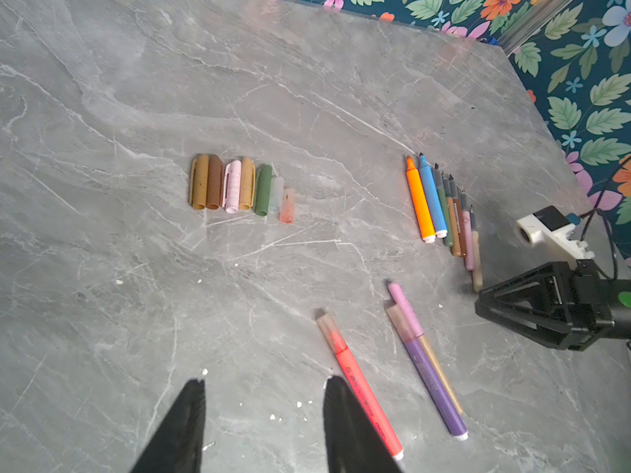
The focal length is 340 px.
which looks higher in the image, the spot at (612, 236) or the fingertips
In the image, the spot at (612, 236) appears higher than the fingertips.
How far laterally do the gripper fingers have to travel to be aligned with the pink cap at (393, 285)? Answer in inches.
5.8in right, approximately.
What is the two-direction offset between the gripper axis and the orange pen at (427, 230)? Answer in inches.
Go 8.3in right and 5.4in down.
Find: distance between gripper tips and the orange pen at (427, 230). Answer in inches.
15.7in away.
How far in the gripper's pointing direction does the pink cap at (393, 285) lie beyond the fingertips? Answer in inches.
Close to 9.6in.
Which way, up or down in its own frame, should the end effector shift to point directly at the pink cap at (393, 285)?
Move the gripper down.
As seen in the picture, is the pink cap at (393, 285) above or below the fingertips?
The pink cap at (393, 285) appears above the fingertips in the picture.
